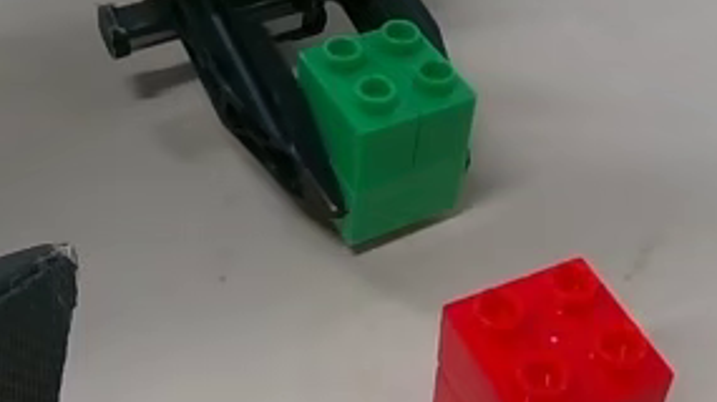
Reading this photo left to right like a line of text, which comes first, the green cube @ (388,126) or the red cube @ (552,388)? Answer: The green cube.
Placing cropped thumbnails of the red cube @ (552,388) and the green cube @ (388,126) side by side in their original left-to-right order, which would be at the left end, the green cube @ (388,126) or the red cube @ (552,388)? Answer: The green cube.
